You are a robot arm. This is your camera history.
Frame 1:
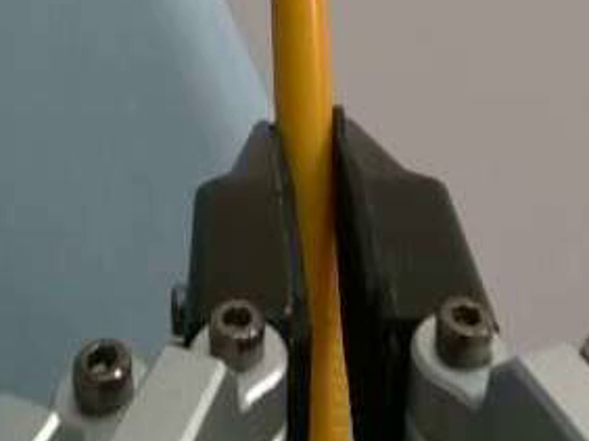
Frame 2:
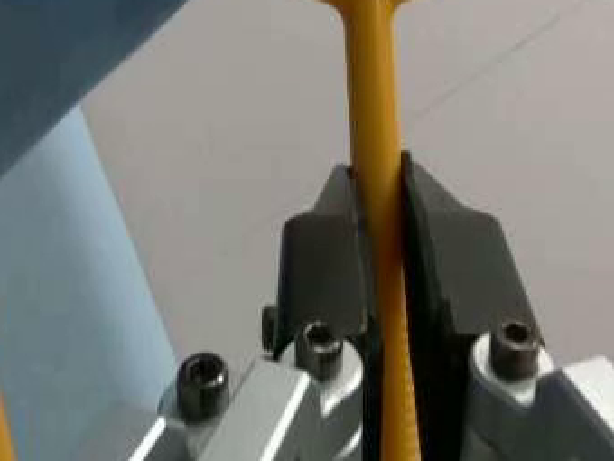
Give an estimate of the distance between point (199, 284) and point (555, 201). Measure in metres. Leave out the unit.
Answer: 0.395
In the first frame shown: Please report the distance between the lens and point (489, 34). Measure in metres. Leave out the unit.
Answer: 0.618
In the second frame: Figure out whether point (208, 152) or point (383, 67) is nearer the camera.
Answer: point (383, 67)
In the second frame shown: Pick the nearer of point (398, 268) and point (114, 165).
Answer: point (398, 268)
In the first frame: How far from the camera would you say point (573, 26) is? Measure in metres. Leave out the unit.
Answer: 0.613
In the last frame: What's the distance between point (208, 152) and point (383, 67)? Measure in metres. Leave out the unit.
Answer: 0.545
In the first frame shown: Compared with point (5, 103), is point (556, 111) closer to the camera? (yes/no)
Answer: No.
